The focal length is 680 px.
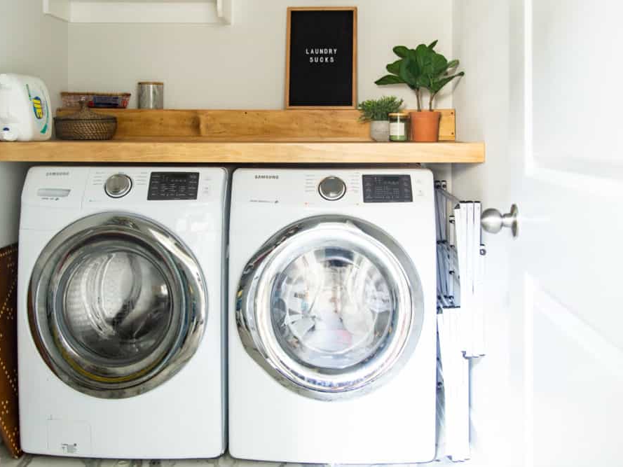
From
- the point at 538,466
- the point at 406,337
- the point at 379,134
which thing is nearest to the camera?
the point at 538,466

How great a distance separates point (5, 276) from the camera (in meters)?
2.26

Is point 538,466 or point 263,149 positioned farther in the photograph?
point 263,149

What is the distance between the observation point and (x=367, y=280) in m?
2.10

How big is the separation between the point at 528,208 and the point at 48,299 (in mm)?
1573

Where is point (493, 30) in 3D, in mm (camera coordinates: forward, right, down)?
(2053, 553, -616)

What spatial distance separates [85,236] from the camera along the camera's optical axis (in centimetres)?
211

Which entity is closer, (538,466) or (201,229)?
(538,466)

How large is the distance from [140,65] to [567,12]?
2.21m

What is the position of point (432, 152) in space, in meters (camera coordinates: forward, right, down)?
(2.17, 0.39, -0.26)

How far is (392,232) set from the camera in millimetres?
2090

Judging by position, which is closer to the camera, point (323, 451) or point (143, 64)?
point (323, 451)

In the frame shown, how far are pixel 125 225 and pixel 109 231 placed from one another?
52 millimetres

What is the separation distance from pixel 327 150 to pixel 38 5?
1.28m

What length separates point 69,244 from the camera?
83.6 inches

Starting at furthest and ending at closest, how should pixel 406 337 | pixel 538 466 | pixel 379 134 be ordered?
1. pixel 379 134
2. pixel 406 337
3. pixel 538 466

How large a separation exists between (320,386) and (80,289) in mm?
810

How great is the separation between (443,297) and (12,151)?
1.51 metres

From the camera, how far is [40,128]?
236 centimetres

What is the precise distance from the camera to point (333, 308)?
2118 mm

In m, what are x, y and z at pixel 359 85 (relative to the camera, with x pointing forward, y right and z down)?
(2.79, 0.20, -0.61)

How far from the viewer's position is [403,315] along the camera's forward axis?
2.07 meters

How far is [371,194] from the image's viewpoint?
2122mm
